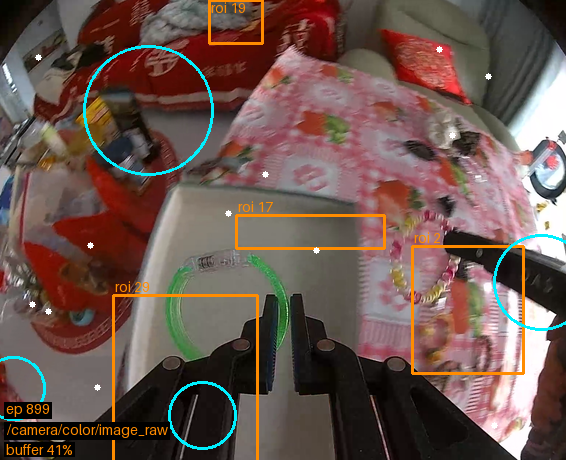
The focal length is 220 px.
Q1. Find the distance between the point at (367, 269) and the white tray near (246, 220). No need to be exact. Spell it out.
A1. Six inches.

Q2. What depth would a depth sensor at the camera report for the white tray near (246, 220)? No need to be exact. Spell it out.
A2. Ten inches.

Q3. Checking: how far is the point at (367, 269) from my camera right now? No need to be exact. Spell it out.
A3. Nine inches.

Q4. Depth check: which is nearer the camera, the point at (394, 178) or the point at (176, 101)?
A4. The point at (394, 178).

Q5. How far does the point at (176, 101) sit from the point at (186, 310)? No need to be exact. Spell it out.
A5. Fifty-one inches.

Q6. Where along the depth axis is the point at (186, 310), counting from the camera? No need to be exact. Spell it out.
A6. Eight inches.

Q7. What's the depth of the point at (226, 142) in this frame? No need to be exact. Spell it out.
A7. Thirteen inches.

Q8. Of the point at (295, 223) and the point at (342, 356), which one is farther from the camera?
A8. The point at (295, 223).

